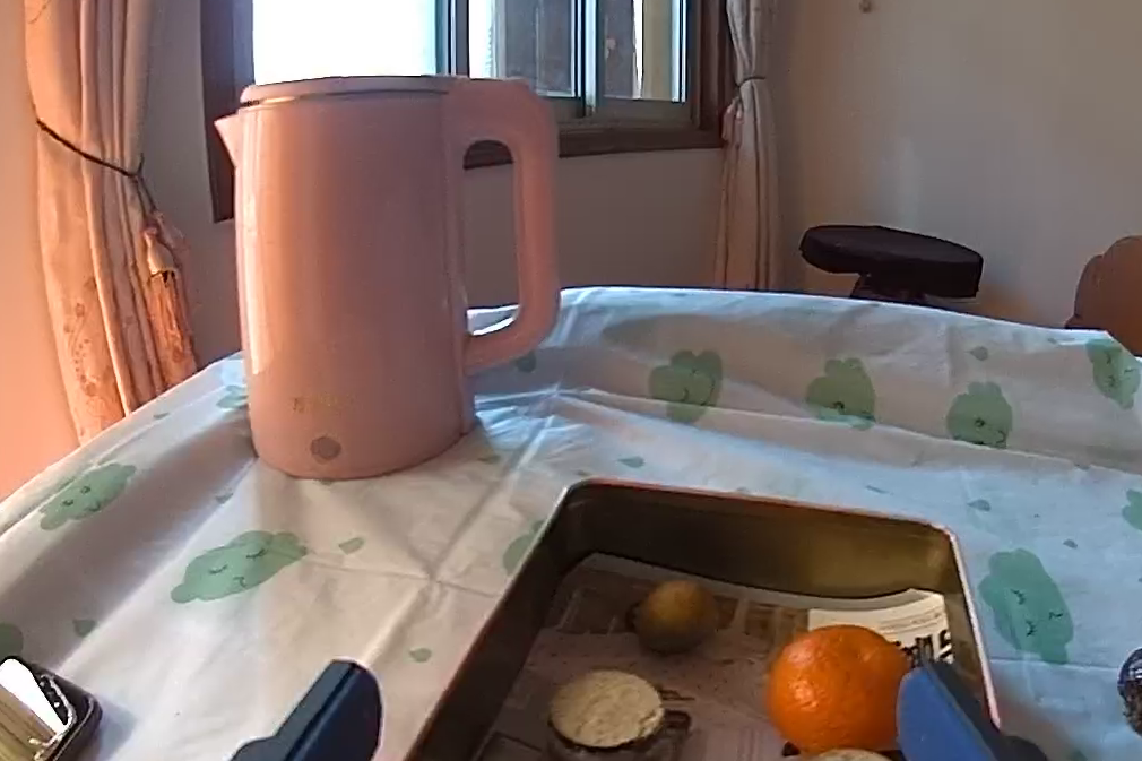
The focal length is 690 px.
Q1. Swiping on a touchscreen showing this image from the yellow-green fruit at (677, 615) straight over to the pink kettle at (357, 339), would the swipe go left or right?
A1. left

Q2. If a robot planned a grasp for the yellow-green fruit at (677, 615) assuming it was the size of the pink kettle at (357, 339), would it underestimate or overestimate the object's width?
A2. overestimate

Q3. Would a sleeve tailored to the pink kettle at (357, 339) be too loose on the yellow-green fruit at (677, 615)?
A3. yes

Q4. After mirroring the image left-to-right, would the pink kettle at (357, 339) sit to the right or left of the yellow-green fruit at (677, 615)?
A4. right

